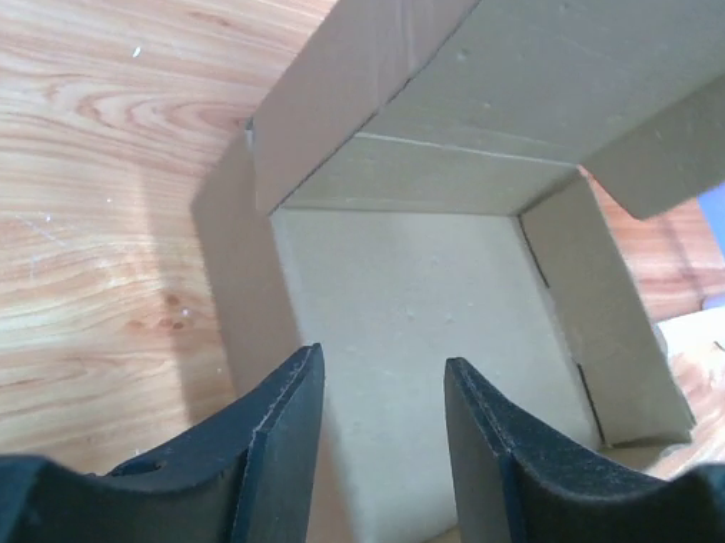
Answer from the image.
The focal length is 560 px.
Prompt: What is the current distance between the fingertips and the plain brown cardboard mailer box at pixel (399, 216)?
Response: 0.200 meters

